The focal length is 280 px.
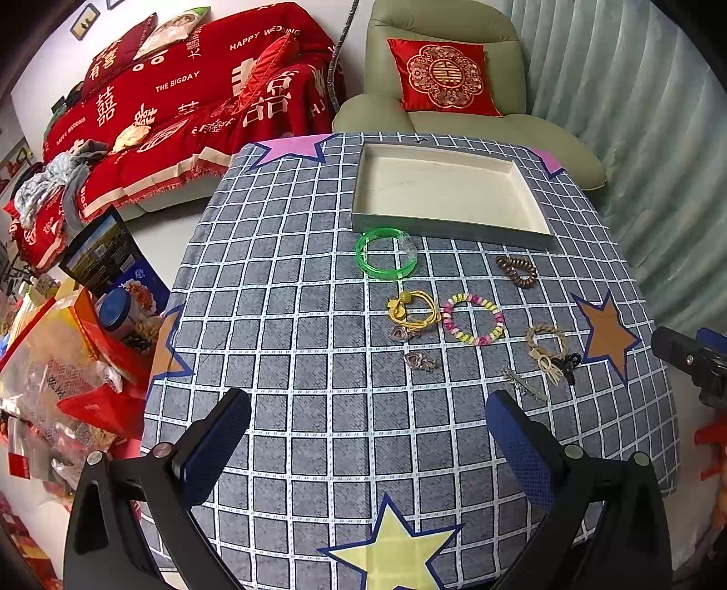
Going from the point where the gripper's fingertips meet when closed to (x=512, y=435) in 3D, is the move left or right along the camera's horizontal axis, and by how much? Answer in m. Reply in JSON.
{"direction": "right", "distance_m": 0.052}

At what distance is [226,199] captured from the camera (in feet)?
1.355

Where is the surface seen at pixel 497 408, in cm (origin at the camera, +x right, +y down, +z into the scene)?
(5.2, 3.9, 9.8)

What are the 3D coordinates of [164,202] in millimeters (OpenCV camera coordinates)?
(-962, -514, 1001)

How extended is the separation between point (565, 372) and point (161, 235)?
1.589 m

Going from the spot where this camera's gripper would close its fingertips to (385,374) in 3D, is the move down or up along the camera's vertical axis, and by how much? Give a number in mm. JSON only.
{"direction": "down", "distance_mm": 29}

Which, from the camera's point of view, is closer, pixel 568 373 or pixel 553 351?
pixel 568 373

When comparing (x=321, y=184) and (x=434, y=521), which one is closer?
(x=434, y=521)

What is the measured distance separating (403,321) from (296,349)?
116 millimetres

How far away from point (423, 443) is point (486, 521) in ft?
0.356

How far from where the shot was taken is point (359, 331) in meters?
0.294

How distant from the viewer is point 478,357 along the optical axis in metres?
0.278

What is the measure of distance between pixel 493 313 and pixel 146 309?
66.6cm

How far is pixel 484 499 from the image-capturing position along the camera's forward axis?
0.206 m

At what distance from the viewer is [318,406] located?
257 mm

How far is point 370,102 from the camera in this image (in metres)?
0.750

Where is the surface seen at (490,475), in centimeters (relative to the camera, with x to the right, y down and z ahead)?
(11.9, 15.9, 21.8)

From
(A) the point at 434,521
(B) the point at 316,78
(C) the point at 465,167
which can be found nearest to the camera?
(A) the point at 434,521

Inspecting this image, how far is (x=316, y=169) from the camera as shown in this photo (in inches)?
17.55

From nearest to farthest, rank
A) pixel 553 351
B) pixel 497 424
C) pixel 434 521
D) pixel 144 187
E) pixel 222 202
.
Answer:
pixel 497 424 < pixel 434 521 < pixel 553 351 < pixel 222 202 < pixel 144 187

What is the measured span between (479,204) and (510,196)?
0.082 m

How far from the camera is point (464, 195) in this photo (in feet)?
1.326

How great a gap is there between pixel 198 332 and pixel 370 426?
0.738 feet

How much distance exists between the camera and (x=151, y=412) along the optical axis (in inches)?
9.39

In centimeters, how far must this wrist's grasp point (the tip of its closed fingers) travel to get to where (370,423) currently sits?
13.8

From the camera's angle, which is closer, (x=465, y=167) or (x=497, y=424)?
(x=497, y=424)

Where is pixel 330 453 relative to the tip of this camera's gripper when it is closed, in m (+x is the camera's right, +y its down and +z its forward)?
(-0.034, 0.098, 0.104)
